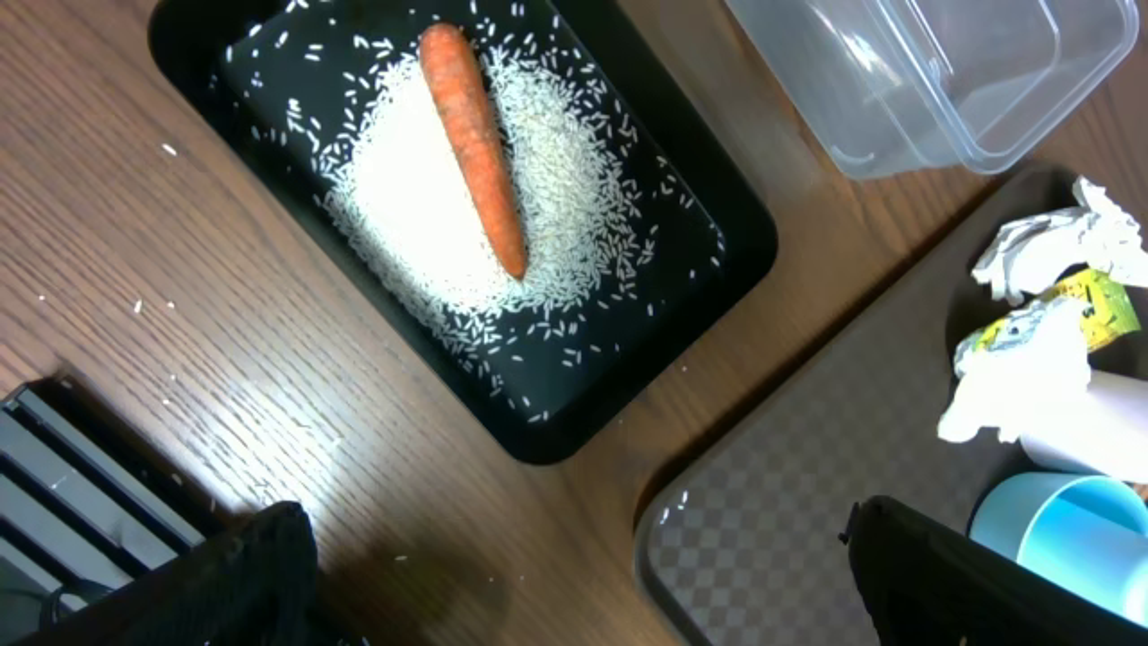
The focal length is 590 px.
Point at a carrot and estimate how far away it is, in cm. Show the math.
Position in the image: (449, 61)
Opposite edges: (458, 159), (500, 143)
Size in pixels = sqrt((500 - 458)^2 + (159 - 143)^2) = 45 px
Real size ≈ 2.2 cm
Distance from the camera = focal length * real size / size in pixels = 590 * 2.2 / 45 = 28.8 cm
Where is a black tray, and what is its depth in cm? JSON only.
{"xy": [714, 225], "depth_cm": 34.1}
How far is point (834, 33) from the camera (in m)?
0.295
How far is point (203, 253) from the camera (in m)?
0.282
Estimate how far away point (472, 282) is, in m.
0.310
